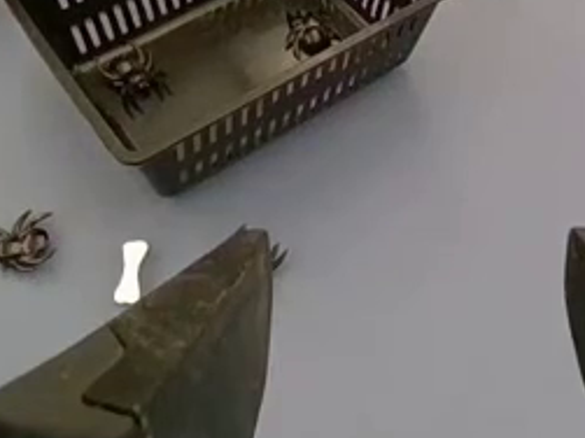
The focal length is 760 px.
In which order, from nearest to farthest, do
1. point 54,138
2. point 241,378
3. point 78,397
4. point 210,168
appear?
point 78,397 → point 241,378 → point 210,168 → point 54,138

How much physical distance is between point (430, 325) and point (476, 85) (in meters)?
0.120

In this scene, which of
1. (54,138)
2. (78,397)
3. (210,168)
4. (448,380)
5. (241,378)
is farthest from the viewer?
(54,138)

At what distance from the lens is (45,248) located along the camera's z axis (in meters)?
0.300

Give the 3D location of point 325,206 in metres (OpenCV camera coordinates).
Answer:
(0.014, -0.006, 0.310)

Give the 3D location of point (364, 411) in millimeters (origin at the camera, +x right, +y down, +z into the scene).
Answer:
(25, 65, 268)

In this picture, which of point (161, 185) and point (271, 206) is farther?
point (271, 206)

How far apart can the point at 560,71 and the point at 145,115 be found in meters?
0.190

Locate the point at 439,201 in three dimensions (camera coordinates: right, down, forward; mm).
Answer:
(60, -7, 310)

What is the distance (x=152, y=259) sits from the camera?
0.982 ft

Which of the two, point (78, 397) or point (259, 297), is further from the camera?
point (259, 297)

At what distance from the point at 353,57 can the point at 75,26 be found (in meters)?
0.122

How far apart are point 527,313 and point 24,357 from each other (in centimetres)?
18.2

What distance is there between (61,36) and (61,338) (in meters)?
0.128

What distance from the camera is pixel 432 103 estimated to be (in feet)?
1.100

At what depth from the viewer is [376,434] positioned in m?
0.264

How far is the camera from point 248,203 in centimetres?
31.1

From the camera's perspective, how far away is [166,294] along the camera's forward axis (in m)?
0.085

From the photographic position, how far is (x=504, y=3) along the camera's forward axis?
366mm

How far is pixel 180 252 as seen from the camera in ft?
0.987

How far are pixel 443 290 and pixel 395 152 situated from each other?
0.215 feet

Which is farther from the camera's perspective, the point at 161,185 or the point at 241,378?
the point at 161,185

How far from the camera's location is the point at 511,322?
0.282 meters
